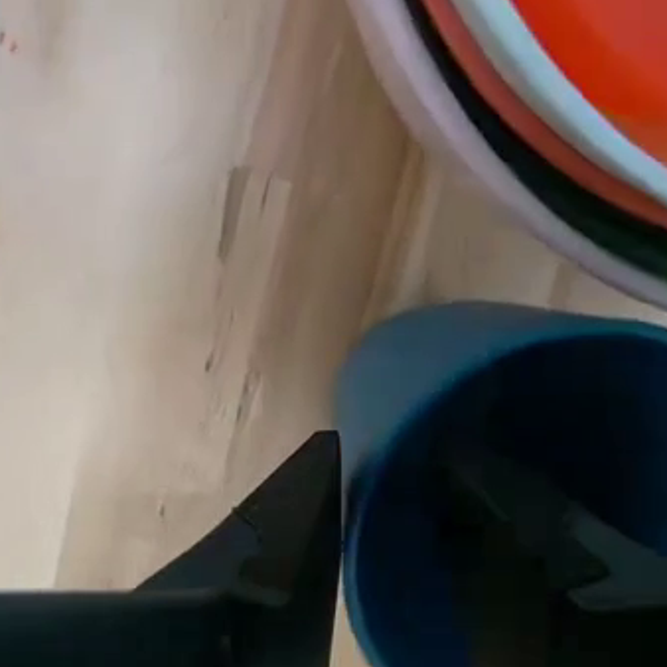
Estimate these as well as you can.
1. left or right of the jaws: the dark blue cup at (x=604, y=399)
right
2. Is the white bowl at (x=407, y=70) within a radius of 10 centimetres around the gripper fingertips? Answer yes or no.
yes
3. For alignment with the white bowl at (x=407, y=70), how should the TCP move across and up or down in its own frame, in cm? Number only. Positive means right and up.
[0.2, 6.2]
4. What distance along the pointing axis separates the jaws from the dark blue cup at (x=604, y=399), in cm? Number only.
3.1
